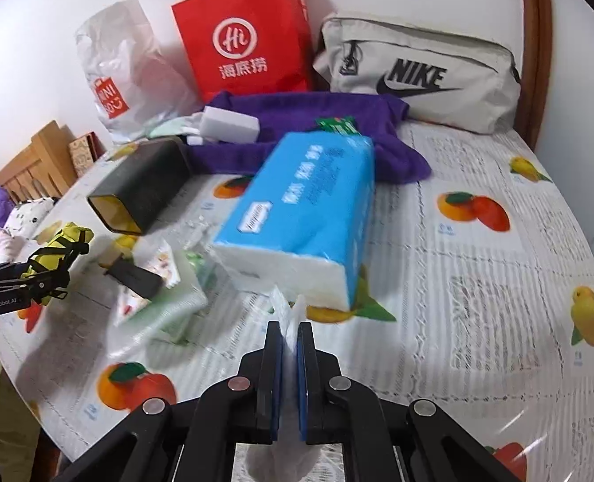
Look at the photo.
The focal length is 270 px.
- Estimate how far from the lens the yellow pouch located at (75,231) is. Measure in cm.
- ~23.9 centimeters
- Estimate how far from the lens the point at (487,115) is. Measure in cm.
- ~33.1 centimeters
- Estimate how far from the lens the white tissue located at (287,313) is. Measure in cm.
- ~12.2 centimeters
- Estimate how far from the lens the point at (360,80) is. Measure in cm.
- ~38.3 centimeters
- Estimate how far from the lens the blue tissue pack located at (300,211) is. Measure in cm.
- ~17.3 centimeters
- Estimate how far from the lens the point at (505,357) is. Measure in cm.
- ~13.5 centimeters
